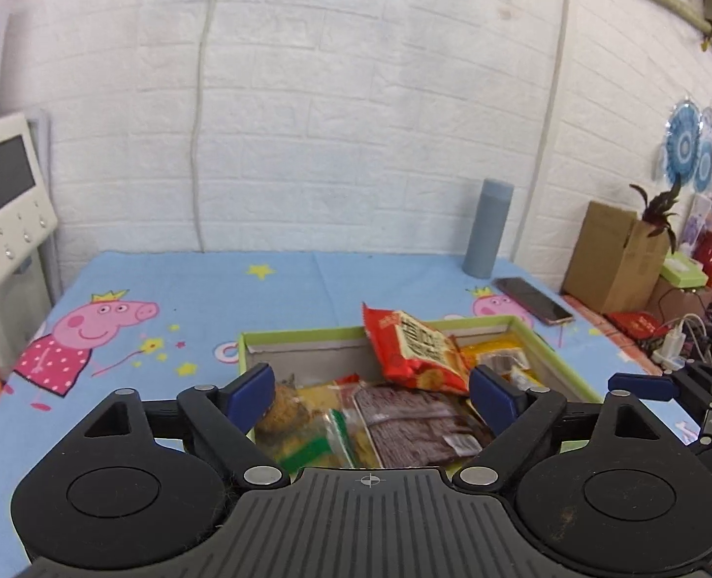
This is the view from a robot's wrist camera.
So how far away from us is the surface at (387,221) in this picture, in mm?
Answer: 686 millimeters
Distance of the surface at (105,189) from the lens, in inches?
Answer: 20.3 inches
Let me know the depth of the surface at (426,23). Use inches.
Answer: 20.1 inches
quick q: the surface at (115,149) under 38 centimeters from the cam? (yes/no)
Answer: No
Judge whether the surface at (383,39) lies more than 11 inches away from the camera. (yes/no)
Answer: Yes
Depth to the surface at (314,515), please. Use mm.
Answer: 51 millimeters
